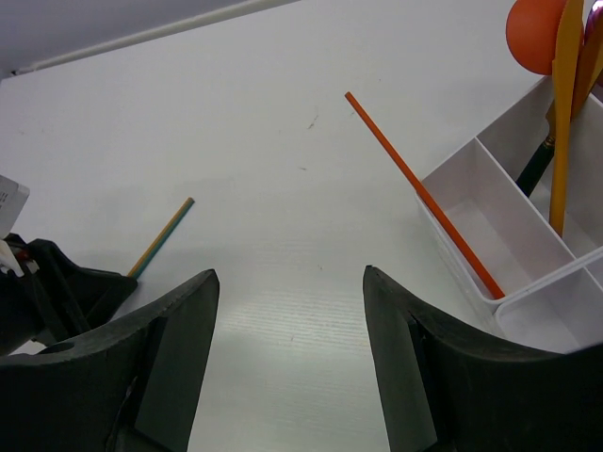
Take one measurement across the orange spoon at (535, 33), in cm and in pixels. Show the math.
True span ≈ 2.4 cm
Endpoints: (506, 27), (556, 38)
Span in pixels = √((556 - 506)² + (38 - 27)²) = 51 px
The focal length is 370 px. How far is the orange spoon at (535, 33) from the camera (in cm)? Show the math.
Depth = focal length · true span / span in pixels = 370 · 2.4 / 51 = 17.4 cm
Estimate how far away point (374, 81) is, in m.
0.383
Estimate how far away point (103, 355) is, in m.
0.068
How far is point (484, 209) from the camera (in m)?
0.289
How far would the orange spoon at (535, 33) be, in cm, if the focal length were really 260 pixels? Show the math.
Depth = focal length · true span / span in pixels = 260 · 2.4 / 51 = 12.2 cm
